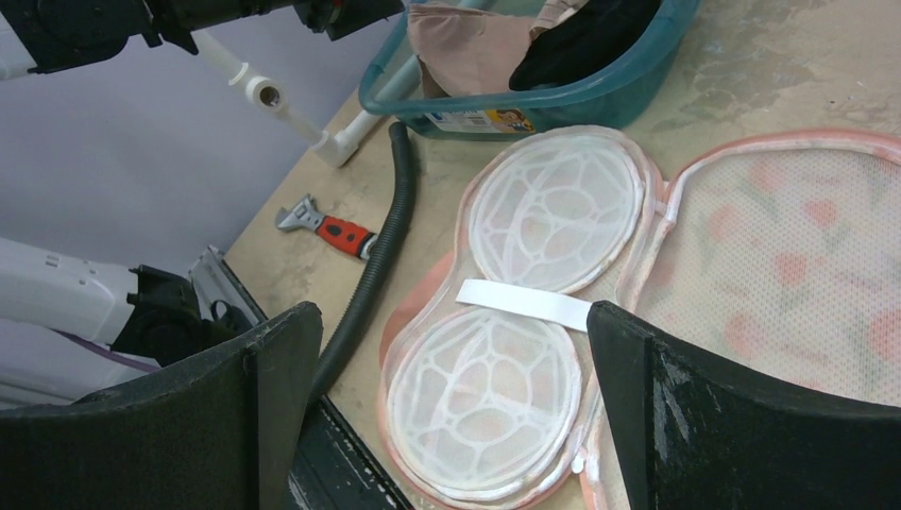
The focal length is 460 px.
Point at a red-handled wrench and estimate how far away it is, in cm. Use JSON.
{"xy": [342, 233], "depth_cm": 54.6}
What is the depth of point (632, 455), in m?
0.11
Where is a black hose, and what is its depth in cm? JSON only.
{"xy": [345, 340], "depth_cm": 44.7}
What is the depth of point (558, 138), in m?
0.40
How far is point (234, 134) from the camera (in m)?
0.72
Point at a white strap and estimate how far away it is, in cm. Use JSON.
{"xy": [551, 307], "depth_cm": 34.6}
